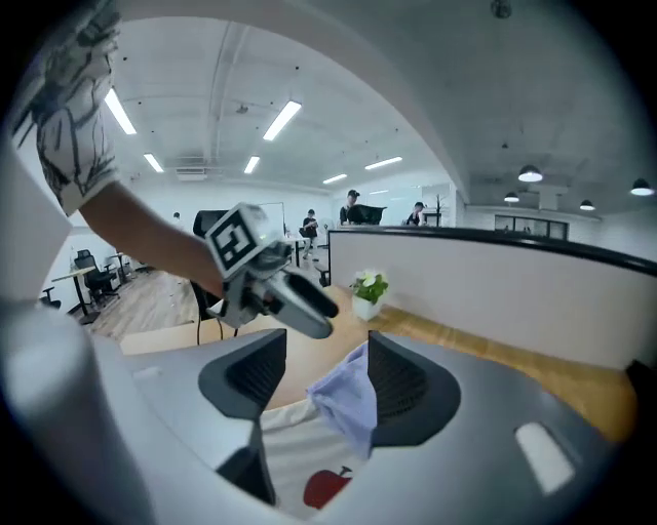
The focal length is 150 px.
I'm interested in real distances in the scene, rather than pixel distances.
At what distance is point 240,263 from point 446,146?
283.0 cm

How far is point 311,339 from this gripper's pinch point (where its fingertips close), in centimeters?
28.4

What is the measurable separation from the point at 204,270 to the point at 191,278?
0.106 feet

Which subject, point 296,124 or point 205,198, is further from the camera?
point 205,198

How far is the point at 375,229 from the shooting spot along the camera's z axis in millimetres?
543

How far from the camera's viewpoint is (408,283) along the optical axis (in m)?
0.444

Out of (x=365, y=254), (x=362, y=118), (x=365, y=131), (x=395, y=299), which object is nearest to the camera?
(x=395, y=299)

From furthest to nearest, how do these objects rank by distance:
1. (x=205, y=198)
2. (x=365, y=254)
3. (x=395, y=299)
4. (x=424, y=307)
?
(x=205, y=198) > (x=365, y=254) > (x=395, y=299) > (x=424, y=307)

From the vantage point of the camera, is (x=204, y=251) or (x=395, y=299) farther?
(x=395, y=299)

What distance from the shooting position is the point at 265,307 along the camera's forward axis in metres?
0.174

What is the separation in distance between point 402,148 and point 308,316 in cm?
598.4

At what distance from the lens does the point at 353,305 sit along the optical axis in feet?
1.471

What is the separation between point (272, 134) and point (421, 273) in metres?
3.503

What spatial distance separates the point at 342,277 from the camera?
2.225 ft

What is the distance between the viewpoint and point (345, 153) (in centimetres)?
475.8

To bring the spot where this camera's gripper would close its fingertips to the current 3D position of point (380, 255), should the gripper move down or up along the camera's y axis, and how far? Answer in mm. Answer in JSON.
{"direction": "up", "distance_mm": 54}

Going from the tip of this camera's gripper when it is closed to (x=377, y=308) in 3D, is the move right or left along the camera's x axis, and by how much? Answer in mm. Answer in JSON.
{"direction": "right", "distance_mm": 153}

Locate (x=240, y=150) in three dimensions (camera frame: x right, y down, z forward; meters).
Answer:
(-2.706, -3.319, 3.931)

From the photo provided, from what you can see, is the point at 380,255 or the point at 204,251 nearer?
the point at 204,251

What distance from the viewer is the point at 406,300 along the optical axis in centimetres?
45.4

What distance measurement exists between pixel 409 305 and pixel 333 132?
15.629ft

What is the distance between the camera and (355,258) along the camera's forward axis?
0.602 m

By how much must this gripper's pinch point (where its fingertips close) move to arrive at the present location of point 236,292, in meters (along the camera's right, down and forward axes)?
(-0.100, -0.010, 0.059)

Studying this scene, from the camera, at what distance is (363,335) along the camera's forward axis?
1.183ft

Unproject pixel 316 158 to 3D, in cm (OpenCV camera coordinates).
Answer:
(-38.5, -353.0, 505.8)

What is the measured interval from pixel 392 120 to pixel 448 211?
2.960 m

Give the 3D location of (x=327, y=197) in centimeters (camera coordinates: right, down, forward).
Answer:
(2.7, -270.4, 686.8)
